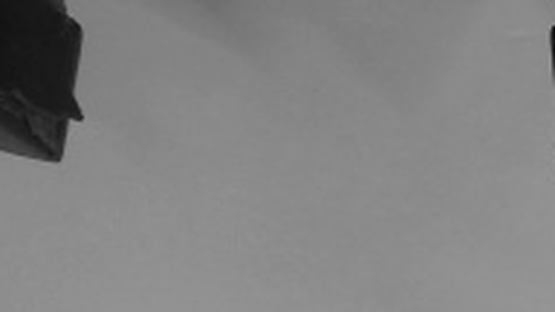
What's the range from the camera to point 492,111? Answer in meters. 0.130 m or so.
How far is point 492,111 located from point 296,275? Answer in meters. Just about 0.065 m.
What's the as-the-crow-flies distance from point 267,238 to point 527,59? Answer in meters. Roughly 0.075 m in a straight line.
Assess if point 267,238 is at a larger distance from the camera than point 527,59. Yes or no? Yes.
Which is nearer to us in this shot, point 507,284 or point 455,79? Point 455,79, I think.
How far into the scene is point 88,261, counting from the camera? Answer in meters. Approximately 0.171 m.
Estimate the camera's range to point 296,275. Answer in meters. That's 0.161 m.
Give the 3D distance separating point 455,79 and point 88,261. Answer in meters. Somewhere around 0.105 m.
